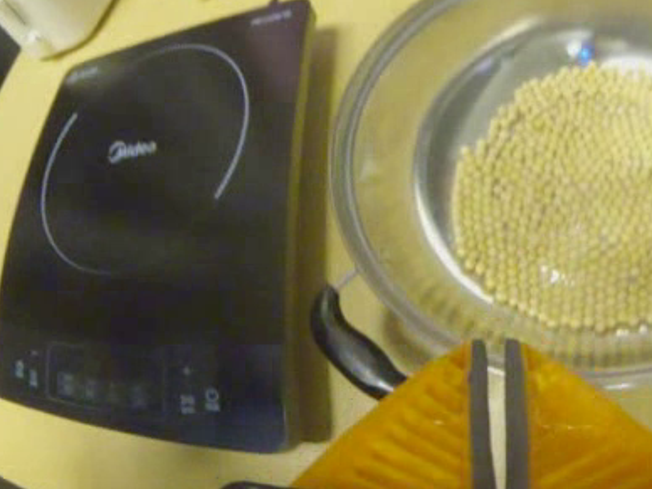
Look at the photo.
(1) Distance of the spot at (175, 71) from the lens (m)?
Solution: It's 0.395 m away.
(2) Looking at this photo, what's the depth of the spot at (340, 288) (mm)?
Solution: Somewhere near 336 mm.
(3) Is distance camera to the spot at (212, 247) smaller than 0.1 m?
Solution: no
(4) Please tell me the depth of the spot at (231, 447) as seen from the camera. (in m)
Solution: Maybe 0.275 m.
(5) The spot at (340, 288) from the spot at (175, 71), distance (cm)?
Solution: The distance is about 22.7 cm.
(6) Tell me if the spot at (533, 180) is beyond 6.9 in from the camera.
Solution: yes
